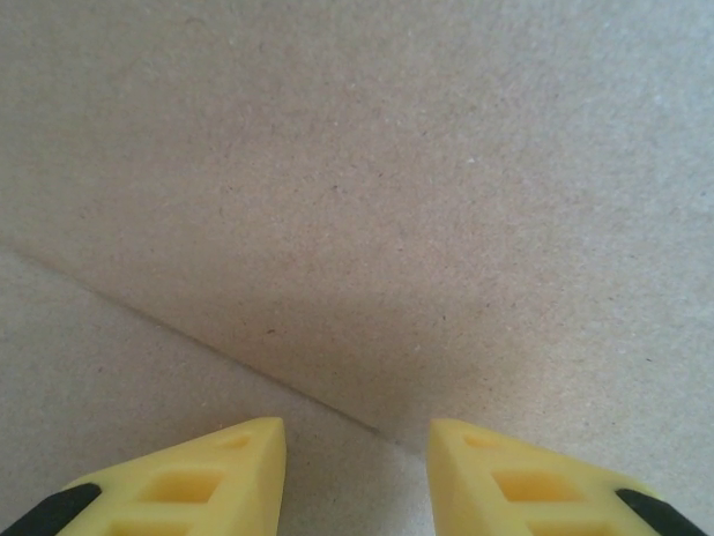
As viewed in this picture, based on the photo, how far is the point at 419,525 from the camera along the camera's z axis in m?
0.10

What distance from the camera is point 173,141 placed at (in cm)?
9.2

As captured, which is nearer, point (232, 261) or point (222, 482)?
point (222, 482)

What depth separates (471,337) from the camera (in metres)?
0.10

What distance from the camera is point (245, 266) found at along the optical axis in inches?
3.68

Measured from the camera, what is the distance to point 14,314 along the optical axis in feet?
0.30

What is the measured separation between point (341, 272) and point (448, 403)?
0.04 meters

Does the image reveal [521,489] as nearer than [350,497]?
Yes

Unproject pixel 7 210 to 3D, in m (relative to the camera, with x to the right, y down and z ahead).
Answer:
(-0.071, -0.012, 0.091)

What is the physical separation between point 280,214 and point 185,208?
0.02m

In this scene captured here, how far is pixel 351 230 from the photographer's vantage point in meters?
0.09

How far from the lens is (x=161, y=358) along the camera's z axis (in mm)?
99

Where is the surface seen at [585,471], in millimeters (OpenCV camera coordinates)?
(34, 31, 68)

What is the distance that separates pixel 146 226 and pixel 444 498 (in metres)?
0.08

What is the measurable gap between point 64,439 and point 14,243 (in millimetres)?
42

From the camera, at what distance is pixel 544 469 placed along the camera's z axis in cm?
7.0

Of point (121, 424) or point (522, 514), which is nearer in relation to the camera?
point (522, 514)

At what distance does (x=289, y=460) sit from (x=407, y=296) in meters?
0.04

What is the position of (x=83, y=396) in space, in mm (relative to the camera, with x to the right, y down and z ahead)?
(-57, 27, 92)

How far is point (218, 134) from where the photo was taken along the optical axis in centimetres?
9.2
